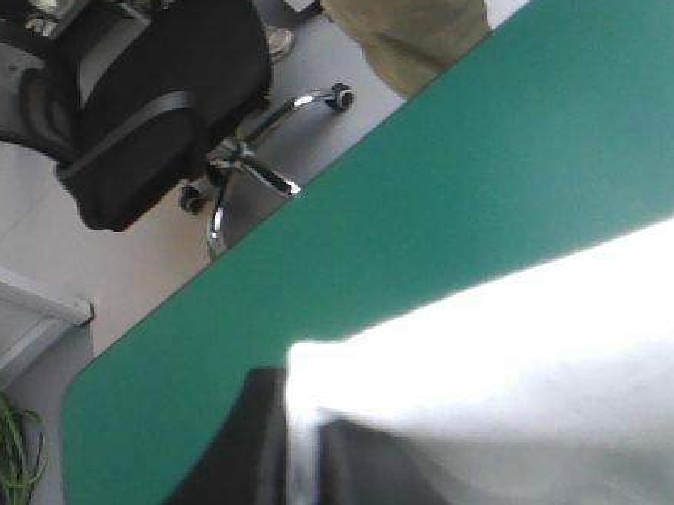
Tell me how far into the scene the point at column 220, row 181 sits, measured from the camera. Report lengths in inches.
approximately 83.4 in
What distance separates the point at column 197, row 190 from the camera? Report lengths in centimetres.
approximately 222.8 cm
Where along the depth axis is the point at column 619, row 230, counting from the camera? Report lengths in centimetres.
approximately 42.0 cm
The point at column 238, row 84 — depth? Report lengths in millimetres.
approximately 1510 mm
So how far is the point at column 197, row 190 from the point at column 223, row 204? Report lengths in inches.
approximately 10.5 in
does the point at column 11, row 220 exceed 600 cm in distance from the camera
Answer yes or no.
no
